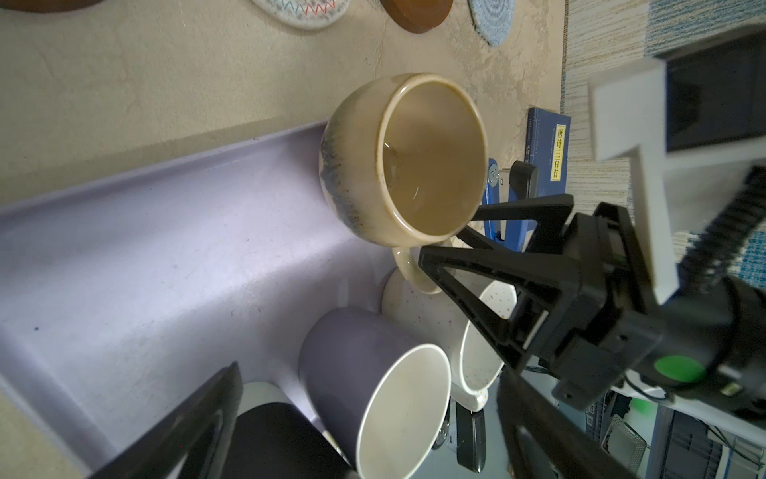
(1) Along the gripper's forward direction, how far do the fingertips have left to the beige mug @ <381, 196>?
Solution: Estimated 5.9 cm.
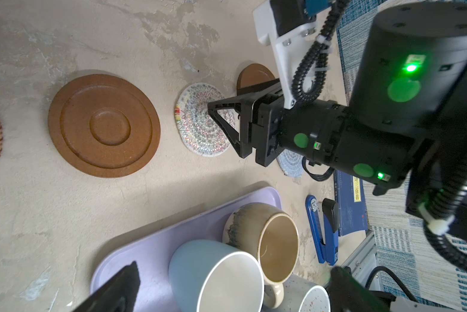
(2) Along the gripper's forward direction, how far do the fingertips have left to the beige mug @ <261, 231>?
Solution: Estimated 12.3 cm.
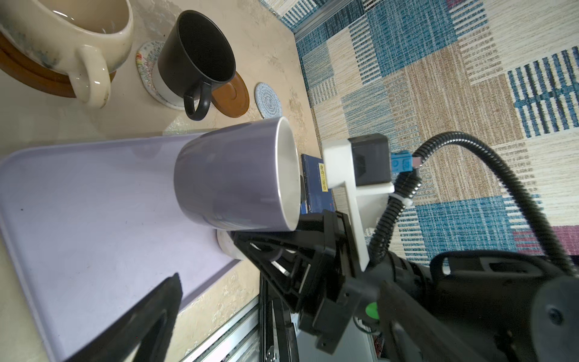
(3) Along the gripper's forward direction, how far do the fingertips have left to the wooden coaster @ <230, 100>?
Solution: Estimated 37.5 cm.
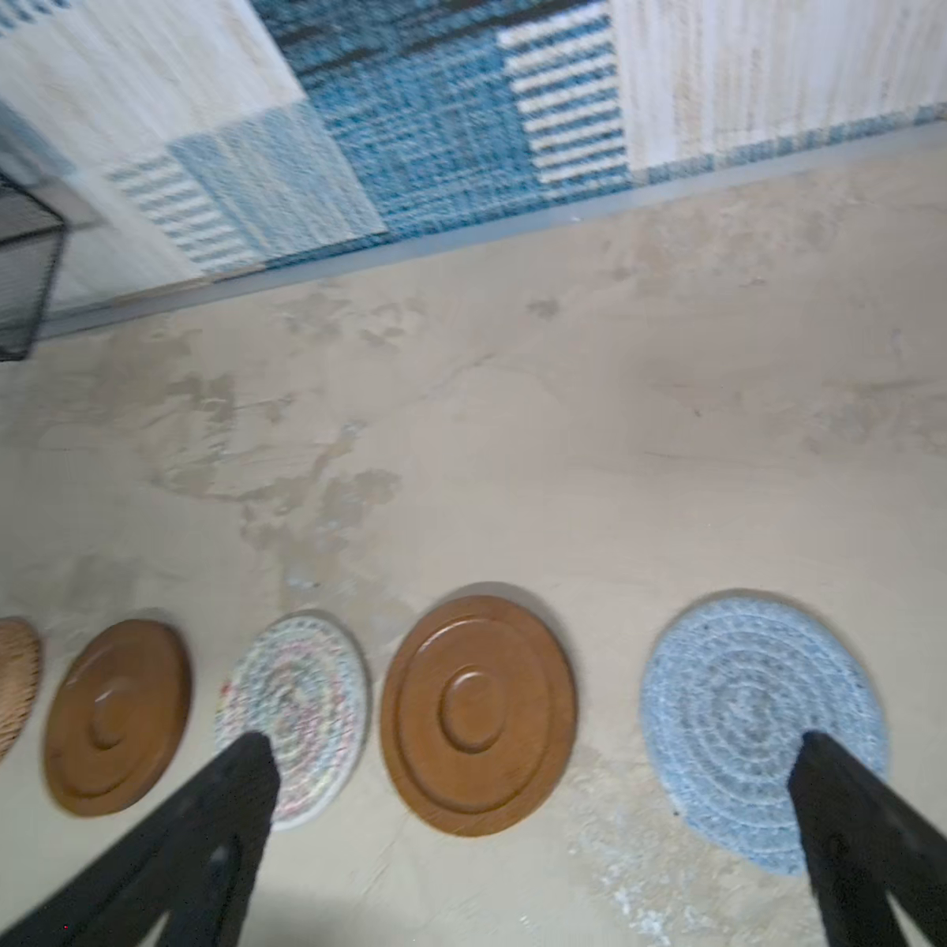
(4) Along the gripper's forward direction, how far do the fingertips have left to the brown wooden coaster @ <477, 705>?
Solution: Estimated 14.1 cm.
